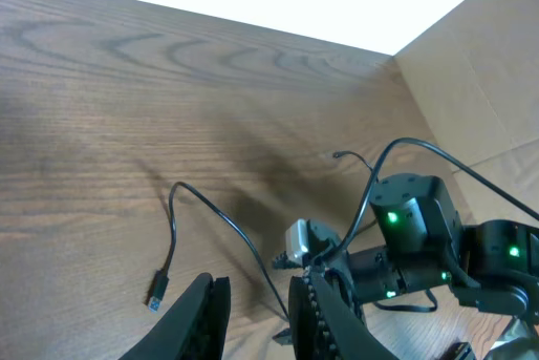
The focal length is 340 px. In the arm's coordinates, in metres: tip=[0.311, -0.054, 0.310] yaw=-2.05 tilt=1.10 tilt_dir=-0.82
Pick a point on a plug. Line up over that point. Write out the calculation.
Plug: pixel (158, 286)
Where the gripper would land: (70, 348)
Offset right in the image ≈ 0.075 m
Offset up in the image ≈ 0.067 m
Image right, in the arm's axes = (cos(yaw), sin(yaw)) = (cos(-2.05), sin(-2.05)) = (-0.461, -0.887)
Image up, in the arm's axes = (-sin(yaw), cos(yaw)) = (0.887, -0.461)
Move = offset right × image right + offset up × image up = 0.075 × (-0.461, -0.887) + 0.067 × (0.887, -0.461) = (0.025, -0.097) m
New position = tip + move = (0.311, -0.054) + (0.025, -0.097) = (0.336, -0.151) m
Length of the move = √(0.025² + (-0.097)²) = 0.100 m
Lined up to begin with (within 0.02 m)? 0.100 ≥ 0.02, so no
